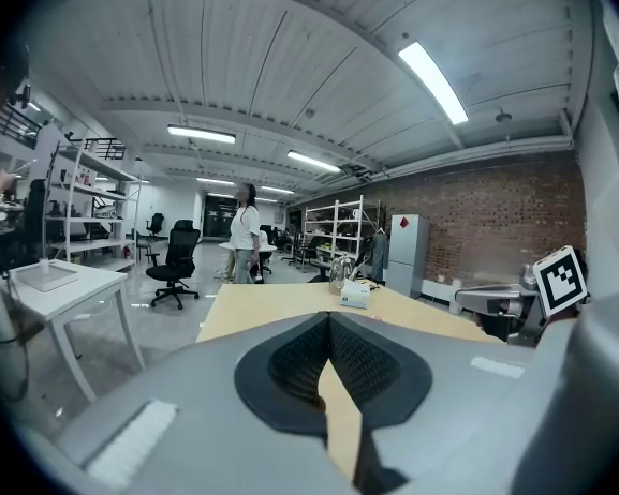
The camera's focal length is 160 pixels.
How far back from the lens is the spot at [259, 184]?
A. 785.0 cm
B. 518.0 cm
B. 518.0 cm
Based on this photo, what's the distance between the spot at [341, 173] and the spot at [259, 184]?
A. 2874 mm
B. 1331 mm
A. 2874 mm
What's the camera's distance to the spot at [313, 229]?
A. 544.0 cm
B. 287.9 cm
A. 544.0 cm
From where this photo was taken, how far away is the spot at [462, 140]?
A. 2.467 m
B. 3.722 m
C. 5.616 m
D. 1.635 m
D. 1.635 m
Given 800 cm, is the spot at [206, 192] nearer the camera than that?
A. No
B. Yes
B. Yes
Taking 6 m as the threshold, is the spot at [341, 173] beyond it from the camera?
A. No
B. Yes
A. No
